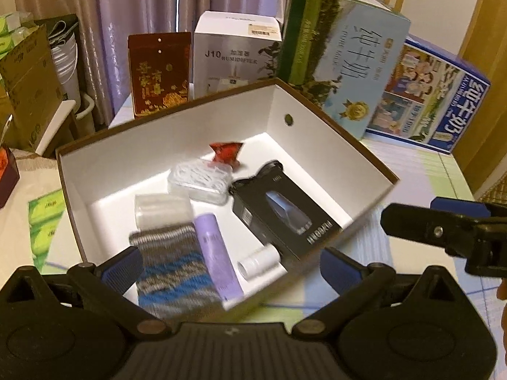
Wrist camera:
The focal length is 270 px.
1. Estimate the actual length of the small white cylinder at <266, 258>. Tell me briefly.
0.051 m or so.
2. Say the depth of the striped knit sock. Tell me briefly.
Around 0.283 m.
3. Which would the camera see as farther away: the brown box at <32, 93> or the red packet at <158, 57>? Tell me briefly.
the brown box
